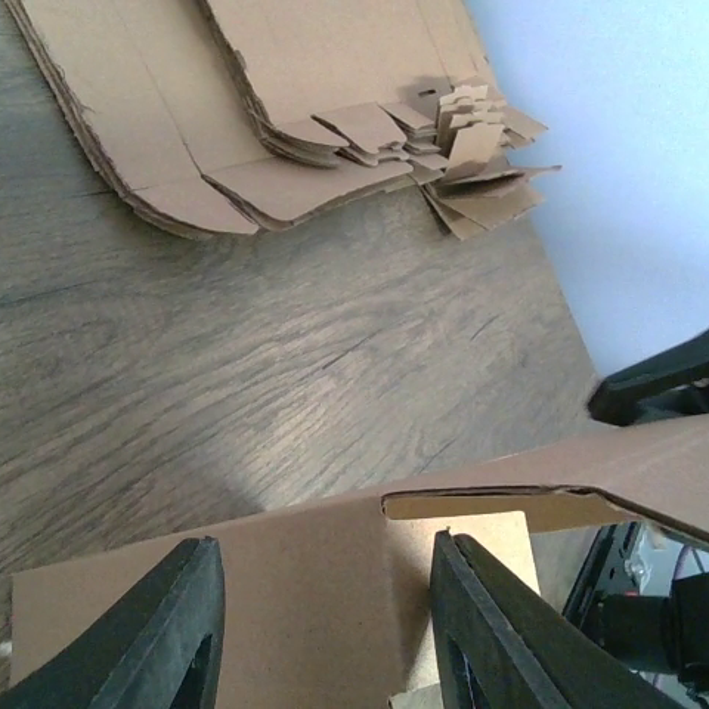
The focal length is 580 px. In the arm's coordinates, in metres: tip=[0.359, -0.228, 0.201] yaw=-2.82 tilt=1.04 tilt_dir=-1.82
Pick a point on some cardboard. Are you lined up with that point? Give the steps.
Cardboard: at (325, 575)
Going straight down, the gripper lands at: (12, 581)
Error right in the picture ≈ 0.010 m
Error up in the picture ≈ 0.000 m
Picture right, in the arm's axes = (cos(yaw), sin(yaw)) = (cos(-2.82), sin(-2.82)) = (-0.949, -0.316)
Picture up, in the arm's axes = (-sin(yaw), cos(yaw)) = (0.316, -0.949)
Move = error right · picture right + error up · picture up = 0.010 · (-0.949, -0.316) + 0.000 · (0.316, -0.949) = (-0.009, -0.003) m
Target = tip + move = (0.359, -0.228) + (-0.009, -0.003) = (0.350, -0.231) m
Distance to move = √((-0.009)² + (-0.003)²) = 0.009 m
Lined up (within 0.02 m)? 0.009 < 0.02, so yes
